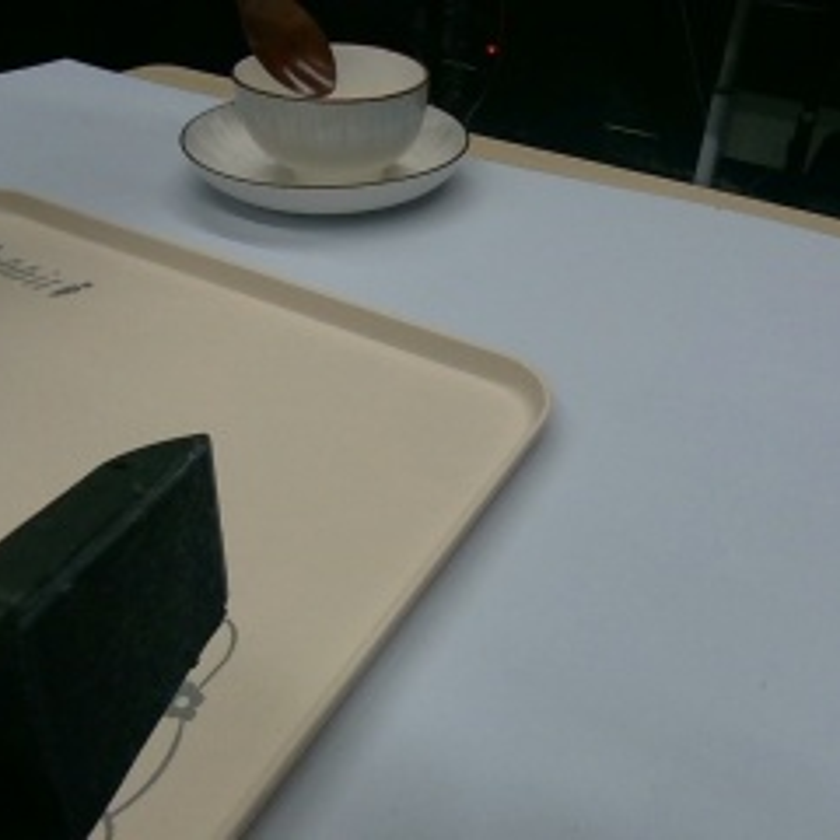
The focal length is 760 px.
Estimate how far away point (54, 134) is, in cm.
53.7
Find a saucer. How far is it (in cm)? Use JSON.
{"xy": [432, 162], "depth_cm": 47.9}
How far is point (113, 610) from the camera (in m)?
0.068
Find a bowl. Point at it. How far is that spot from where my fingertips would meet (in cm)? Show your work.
Where the fingertips would meet: at (559, 463), depth ≈ 11.2 cm
Bowl: at (337, 134), depth ≈ 42.5 cm
Ahead = object depth - fingertip depth = 42.5 - 11.2 = 31.3 cm
Right of the fingertips ≈ -9.9 cm
Down from the fingertips ≈ -16.5 cm
Total distance = √(ahead² + right² + down²) = √(31.3² + (-9.9)² + (-16.5)²) = 36.7 cm
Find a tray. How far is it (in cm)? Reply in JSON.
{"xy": [1, 341], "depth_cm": 33.9}
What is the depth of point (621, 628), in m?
0.244
